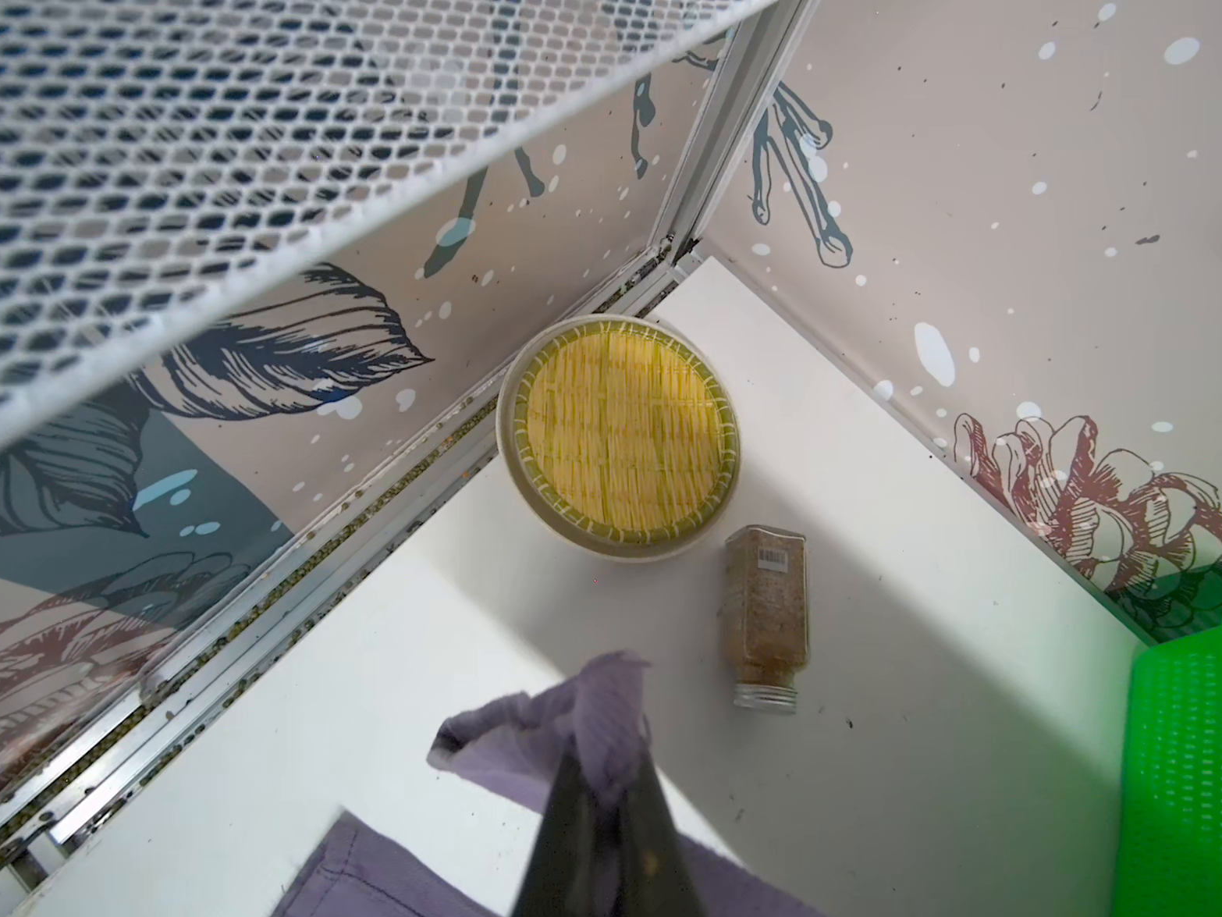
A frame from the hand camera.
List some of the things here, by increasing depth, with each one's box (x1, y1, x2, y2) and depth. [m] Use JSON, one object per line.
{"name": "glass spice jar", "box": [720, 525, 809, 714], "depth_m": 0.356}
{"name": "yellow round plate", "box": [497, 315, 741, 560], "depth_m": 0.422}

